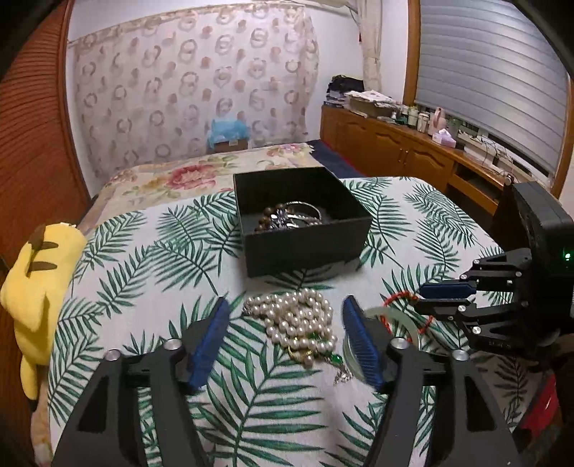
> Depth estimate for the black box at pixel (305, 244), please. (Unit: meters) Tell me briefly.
It's 0.204 m away.
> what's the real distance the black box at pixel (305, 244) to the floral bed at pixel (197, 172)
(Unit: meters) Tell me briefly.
1.062 m
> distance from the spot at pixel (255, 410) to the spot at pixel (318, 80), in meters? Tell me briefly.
About 2.420 m apart.
